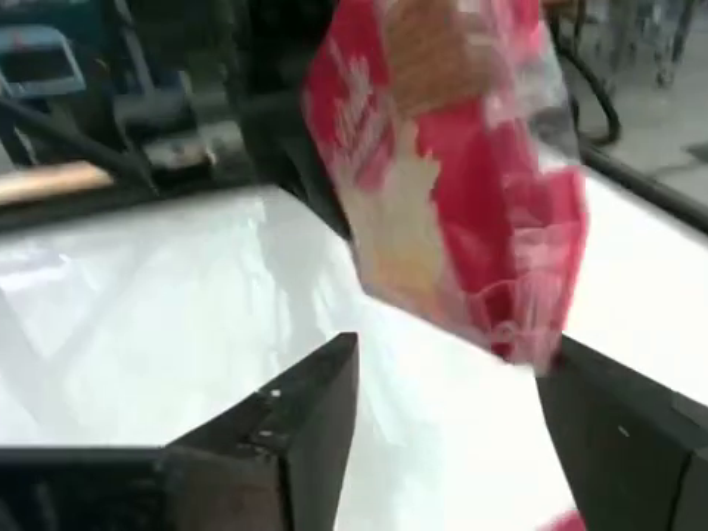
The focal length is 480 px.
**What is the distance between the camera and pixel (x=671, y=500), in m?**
0.057 m

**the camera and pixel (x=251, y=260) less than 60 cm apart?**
Yes

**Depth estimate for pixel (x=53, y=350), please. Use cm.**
39.6 cm

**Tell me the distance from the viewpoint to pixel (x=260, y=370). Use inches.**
14.0 in

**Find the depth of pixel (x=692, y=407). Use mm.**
64 mm

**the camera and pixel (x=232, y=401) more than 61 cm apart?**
No

